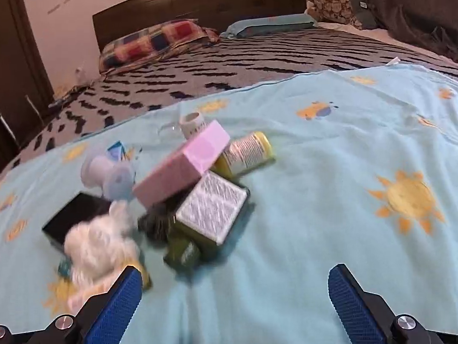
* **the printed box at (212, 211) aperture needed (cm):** 3.9
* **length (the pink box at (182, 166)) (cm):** 10.2
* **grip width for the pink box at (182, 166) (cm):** 3.0
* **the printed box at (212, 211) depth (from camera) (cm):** 18.2
